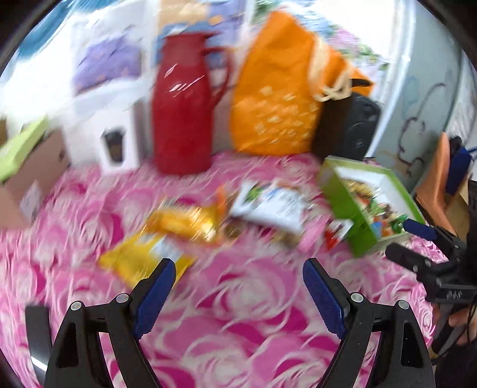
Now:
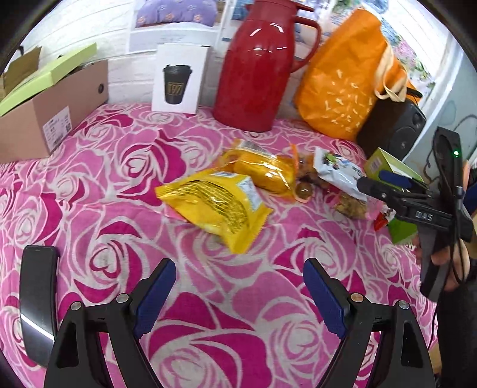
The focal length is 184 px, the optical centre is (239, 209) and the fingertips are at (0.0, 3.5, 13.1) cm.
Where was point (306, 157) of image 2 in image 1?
[232, 197]
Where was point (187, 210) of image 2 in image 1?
[123, 272]
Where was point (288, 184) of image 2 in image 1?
[213, 230]
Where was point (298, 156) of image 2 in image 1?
[224, 198]
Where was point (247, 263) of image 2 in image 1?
[173, 310]
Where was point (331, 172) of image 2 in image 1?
[249, 212]
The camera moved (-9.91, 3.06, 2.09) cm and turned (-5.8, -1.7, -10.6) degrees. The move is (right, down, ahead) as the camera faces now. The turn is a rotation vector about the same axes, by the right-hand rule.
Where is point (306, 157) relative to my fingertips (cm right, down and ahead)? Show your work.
Same point in image 1: (232, 197)
Lens distortion: too large to triangulate
Depth by eye ≈ 26.4 cm
Right of the camera ≈ 10.4 cm
Down from the camera ≈ -8.1 cm
Offset = (right, down, depth) - fingertips = (10.4, -8.1, 26.4) - (0.0, 3.5, 13.1) = (10.4, -11.6, 13.3) cm
Is that point where the fingertips would close? no
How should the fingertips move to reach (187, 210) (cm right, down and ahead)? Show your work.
Same point in image 1: (123, 272)
Lens distortion: too large to triangulate
Depth by eye ≈ 17.6 cm
Right of the camera = (x - centre x) * depth / focal length = (187 - 239) * 17.6 / 184 = -5.0 cm
Down from the camera = (y - centre y) * depth / focal length = (210 - 209) * 17.6 / 184 = 0.1 cm
Offset = (right, down, depth) - fingertips = (-5.0, 0.1, 17.6) - (0.0, 3.5, 13.1) = (-5.0, -3.4, 4.5) cm
Is that point where the fingertips would close? no
